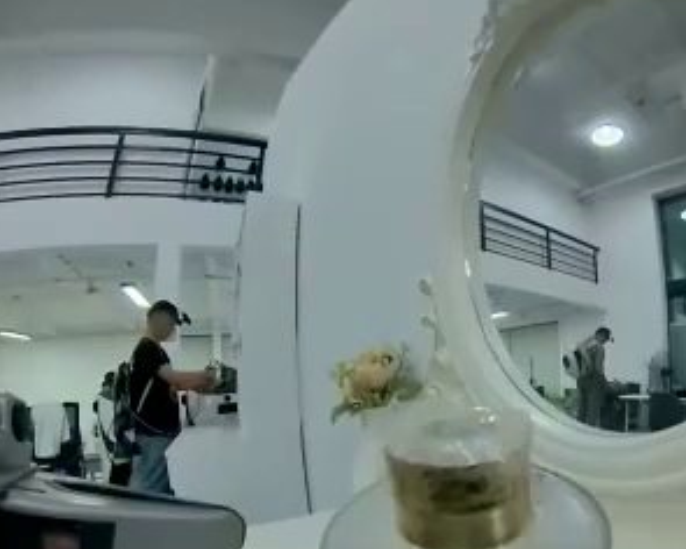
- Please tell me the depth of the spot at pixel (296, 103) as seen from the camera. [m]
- 2.55 m
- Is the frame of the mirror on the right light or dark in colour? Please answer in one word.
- Light
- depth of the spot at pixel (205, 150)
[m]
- 4.38 m
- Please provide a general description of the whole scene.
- The photo shows a bright, white-walled interior with a black-railed upper level. In the foreground, a clear container with brownish contents stands near a pale flower and a mirror with an ornate light frame. In the background on the left, a person in a dark top and jeans stands with their arms extended, and the mirror reflects another view of the room.
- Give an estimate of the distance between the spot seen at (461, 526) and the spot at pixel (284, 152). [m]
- 2.84 m
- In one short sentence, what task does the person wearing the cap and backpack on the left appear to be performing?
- The person appears to be handling an object at a surface in front of them.
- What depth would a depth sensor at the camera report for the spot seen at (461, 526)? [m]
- 0.05 m
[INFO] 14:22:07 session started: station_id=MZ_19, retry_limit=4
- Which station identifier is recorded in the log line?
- The station identifier is MZ_19.
